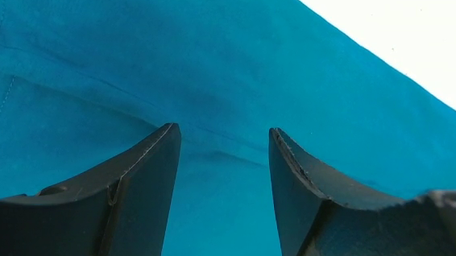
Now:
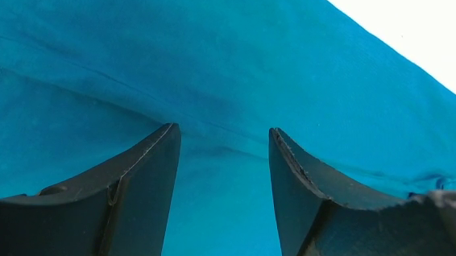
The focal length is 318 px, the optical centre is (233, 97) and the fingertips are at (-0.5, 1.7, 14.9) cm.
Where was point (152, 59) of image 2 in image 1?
[153, 69]
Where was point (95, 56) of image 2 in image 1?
[100, 66]
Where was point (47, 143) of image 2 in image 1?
[54, 146]
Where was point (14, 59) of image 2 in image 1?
[27, 69]
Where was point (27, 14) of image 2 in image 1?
[40, 28]
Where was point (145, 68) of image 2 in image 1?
[146, 77]
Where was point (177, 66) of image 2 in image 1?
[176, 76]
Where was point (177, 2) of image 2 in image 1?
[177, 17]
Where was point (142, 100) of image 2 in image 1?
[143, 107]
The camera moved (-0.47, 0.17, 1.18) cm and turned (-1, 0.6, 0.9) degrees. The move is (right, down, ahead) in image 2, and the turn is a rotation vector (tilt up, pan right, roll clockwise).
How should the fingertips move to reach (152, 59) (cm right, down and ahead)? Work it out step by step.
In image 1: (153, 69)
Lens distortion: small
With the camera's turn undone = (153, 69) rotated by (1, -0.6, -0.9) degrees = (149, 65)
Disparity in y = 65 − 59 = 6 px, too small to triangulate
Depth by eye ≈ 16.4 cm
Right of the camera = (x − centre x) × depth ÷ focal length = (152 − 233) × 16.4 ÷ 318 = -4.2 cm
Down from the camera = (y − centre y) × depth ÷ focal length = (59 − 97) × 16.4 ÷ 318 = -2.0 cm
From the fingertips = (right, down, depth) − fingertips = (-4.2, -2.0, 16.4) − (-0.5, 1.7, 14.9) = (-3.7, -3.7, 1.5) cm
Between the fingers? no
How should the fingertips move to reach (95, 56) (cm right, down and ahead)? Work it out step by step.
In image 1: (100, 66)
Lens distortion: small
With the camera's turn undone = (100, 66) rotated by (1, -0.6, -0.9) degrees = (95, 62)
Disparity in y = 62 − 56 = 6 px, too small to triangulate
Depth by eye ≈ 15.1 cm
Right of the camera = (x − centre x) × depth ÷ focal length = (95 − 233) × 15.1 ÷ 318 = -6.6 cm
Down from the camera = (y − centre y) × depth ÷ focal length = (56 − 97) × 15.1 ÷ 318 = -1.9 cm
From the fingertips = (right, down, depth) − fingertips = (-6.6, -1.9, 15.1) − (-0.5, 1.7, 14.9) = (-6.1, -3.6, 0.2) cm
Between the fingers? no
